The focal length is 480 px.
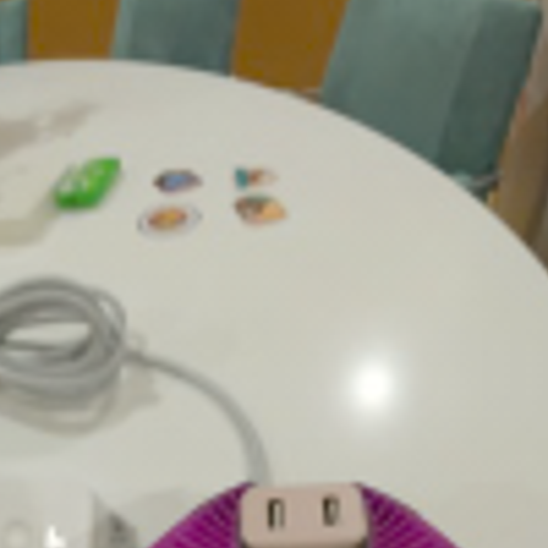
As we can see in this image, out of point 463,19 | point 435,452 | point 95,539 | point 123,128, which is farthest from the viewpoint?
point 463,19

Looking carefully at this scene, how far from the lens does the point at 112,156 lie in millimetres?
562

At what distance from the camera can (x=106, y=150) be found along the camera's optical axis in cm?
57.5

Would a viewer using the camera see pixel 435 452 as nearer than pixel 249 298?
Yes

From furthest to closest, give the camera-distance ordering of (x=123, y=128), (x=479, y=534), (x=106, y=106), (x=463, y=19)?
(x=463, y=19)
(x=106, y=106)
(x=123, y=128)
(x=479, y=534)

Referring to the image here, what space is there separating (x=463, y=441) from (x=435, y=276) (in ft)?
0.51

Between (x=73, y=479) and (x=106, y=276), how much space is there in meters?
0.18

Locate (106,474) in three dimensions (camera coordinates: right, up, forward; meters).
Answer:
(-0.093, -0.107, 0.235)

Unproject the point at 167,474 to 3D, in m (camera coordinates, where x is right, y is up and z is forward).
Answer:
(-0.059, -0.106, 0.237)

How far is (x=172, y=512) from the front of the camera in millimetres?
219

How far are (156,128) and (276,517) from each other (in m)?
0.60

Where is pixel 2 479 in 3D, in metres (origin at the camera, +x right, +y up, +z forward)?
(-0.138, -0.099, 0.195)

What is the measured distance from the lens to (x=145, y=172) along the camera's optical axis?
1.703ft

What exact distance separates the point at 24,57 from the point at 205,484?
5.899 ft

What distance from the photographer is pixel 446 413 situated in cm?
26.6

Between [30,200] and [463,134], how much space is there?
2.503 ft

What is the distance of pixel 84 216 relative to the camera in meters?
0.45

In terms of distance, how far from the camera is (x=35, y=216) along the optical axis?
0.41m

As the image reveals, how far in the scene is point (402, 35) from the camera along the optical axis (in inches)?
35.89

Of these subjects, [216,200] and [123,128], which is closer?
[216,200]

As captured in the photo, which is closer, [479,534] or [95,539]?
[95,539]

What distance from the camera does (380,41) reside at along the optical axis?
0.96 metres

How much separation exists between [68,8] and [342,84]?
2593 millimetres
